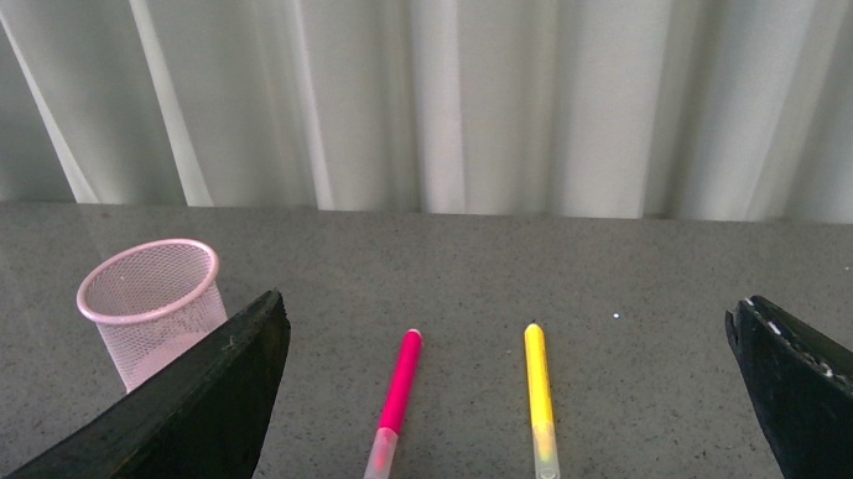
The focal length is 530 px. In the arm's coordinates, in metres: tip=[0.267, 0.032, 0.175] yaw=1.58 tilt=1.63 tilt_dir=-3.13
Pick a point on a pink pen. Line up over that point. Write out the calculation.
Pink pen: pixel (399, 394)
Going straight down, the gripper lands: below the image
Offset right in the image ≈ -0.058 m
Offset up in the image ≈ 0.202 m
Image right, in the arm's axes = (cos(yaw), sin(yaw)) = (cos(1.58), sin(1.58)) = (-0.009, 1.000)
Image up, in the arm's axes = (-sin(yaw), cos(yaw)) = (-1.000, -0.009)
Move = offset right × image right + offset up × image up = -0.058 × (-0.009, 1.000) + 0.202 × (-1.000, -0.009) = (-0.201, -0.060) m
Goal = tip + move = (0.267, 0.032) + (-0.201, -0.060) = (0.066, -0.028) m
Length of the move = √((-0.201)² + (-0.060)²) = 0.210 m
Lined up to begin with (within 0.02 m)? 0.210 ≥ 0.02, so no
